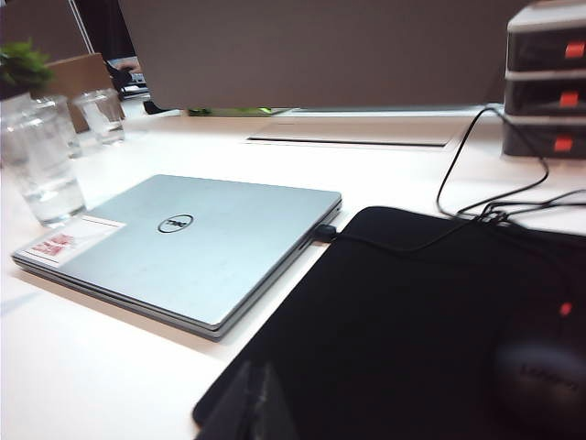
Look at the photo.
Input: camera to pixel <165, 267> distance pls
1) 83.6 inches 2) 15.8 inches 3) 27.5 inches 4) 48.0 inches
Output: 2)
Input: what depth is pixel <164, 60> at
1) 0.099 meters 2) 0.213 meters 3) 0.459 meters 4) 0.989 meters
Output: 4)
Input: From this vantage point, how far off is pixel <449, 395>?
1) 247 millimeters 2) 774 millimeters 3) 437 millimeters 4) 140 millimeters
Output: 1)
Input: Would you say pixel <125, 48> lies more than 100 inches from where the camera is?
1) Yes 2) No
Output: 2)
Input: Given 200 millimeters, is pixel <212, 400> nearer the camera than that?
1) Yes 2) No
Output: 2)
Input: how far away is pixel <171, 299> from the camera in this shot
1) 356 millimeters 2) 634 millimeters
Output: 1)
